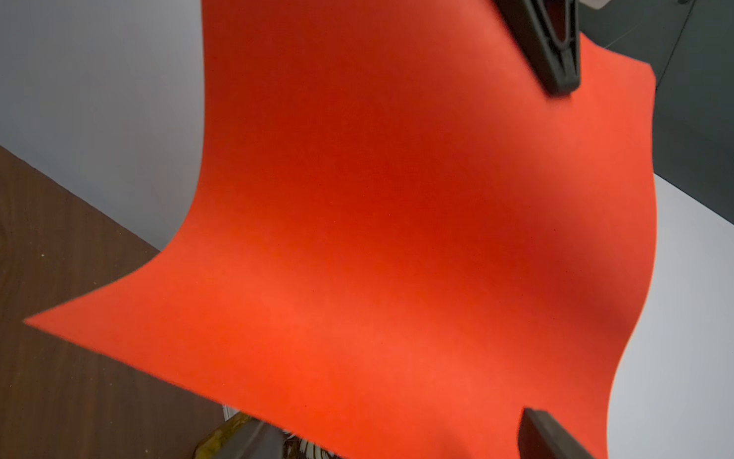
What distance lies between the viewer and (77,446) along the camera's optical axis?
1.306 feet

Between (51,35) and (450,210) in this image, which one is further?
(51,35)

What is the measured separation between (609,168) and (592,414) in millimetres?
85

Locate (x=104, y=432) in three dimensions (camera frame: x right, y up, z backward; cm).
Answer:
(-33.1, -24.0, -43.7)

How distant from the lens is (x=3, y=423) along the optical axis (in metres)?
0.353

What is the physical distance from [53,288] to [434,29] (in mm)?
638

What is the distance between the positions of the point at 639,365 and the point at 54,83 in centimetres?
97.2

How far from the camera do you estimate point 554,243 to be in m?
0.118

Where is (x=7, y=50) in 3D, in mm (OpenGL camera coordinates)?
(-487, 225, -497)

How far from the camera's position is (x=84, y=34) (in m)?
0.526

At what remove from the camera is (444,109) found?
11.4 cm

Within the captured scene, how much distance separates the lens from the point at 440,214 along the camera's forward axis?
0.399ft

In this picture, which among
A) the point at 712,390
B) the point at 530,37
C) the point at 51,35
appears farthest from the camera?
the point at 51,35

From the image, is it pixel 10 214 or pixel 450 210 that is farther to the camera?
pixel 10 214

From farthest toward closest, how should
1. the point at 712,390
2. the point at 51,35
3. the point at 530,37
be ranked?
the point at 51,35 > the point at 712,390 > the point at 530,37

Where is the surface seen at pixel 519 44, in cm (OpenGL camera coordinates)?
(5.3, 5.9, -11.3)

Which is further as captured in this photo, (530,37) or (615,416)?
(615,416)

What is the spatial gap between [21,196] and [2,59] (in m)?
0.181

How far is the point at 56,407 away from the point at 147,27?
509 mm

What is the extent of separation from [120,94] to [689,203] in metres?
1.054

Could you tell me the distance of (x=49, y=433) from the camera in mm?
381

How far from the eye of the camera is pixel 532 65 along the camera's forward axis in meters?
0.114

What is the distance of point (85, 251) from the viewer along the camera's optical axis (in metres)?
0.614
